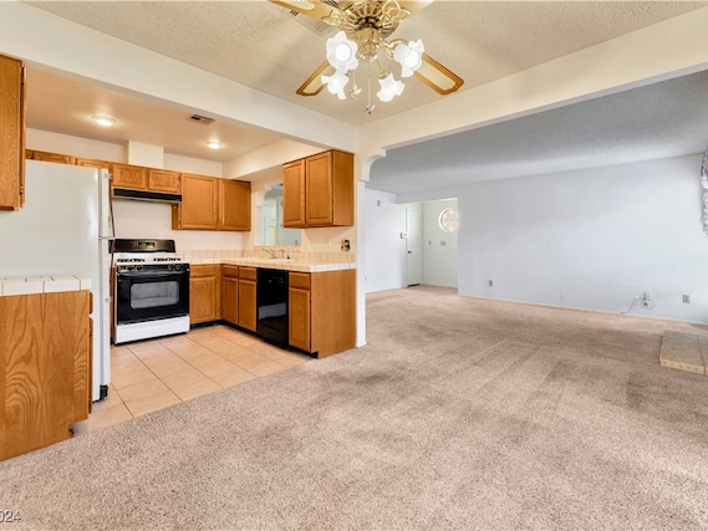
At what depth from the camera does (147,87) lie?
7.24 ft

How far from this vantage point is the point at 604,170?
18.5 feet

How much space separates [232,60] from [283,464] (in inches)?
102

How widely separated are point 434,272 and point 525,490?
26.2 ft

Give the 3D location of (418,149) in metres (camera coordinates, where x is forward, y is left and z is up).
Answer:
(4.67, -0.91, 1.63)

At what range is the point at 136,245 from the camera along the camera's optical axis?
431 centimetres

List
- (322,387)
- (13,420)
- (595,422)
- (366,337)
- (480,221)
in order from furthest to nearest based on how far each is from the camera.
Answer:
(480,221) → (366,337) → (322,387) → (595,422) → (13,420)

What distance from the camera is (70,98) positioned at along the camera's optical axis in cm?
294

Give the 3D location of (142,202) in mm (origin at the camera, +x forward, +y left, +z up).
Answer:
(4458, 2884, 867)

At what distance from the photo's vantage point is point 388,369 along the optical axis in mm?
2989

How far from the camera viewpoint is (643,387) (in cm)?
264

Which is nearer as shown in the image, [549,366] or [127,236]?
[549,366]

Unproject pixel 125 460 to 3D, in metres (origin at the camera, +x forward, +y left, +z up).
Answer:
(1.67, 1.17, -1.00)

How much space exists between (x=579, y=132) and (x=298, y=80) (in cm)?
342

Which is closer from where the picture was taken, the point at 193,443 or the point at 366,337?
the point at 193,443

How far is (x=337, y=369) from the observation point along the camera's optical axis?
9.78 ft

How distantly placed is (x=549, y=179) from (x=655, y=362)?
398cm

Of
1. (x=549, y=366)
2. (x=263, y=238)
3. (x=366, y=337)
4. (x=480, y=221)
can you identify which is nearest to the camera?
(x=549, y=366)

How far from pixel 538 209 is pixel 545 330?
113 inches

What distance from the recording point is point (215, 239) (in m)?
5.26

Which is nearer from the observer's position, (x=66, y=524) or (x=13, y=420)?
(x=66, y=524)

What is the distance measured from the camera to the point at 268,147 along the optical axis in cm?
437

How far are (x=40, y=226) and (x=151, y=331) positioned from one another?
6.70 ft
